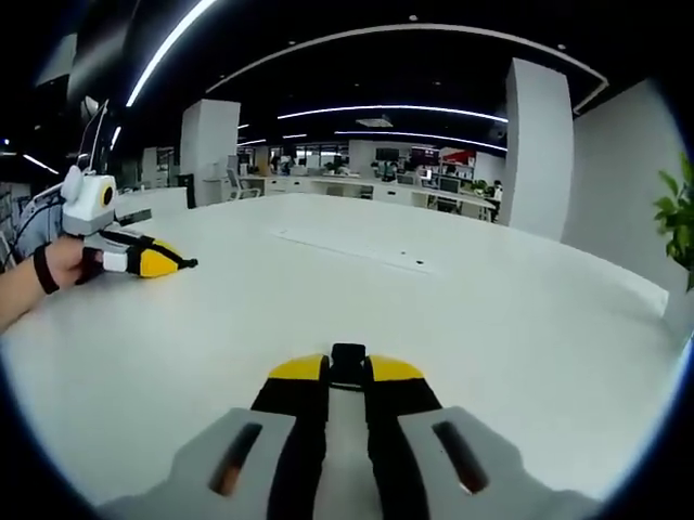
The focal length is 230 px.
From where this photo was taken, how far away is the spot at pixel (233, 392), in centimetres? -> About 10.9 cm
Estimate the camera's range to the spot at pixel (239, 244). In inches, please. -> About 12.7 in
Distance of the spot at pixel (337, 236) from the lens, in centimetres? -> About 38.3 cm
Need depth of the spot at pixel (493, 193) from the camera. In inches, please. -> About 146.7 in
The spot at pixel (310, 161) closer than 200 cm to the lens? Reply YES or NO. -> NO
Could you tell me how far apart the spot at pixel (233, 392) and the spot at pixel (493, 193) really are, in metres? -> About 4.910 m
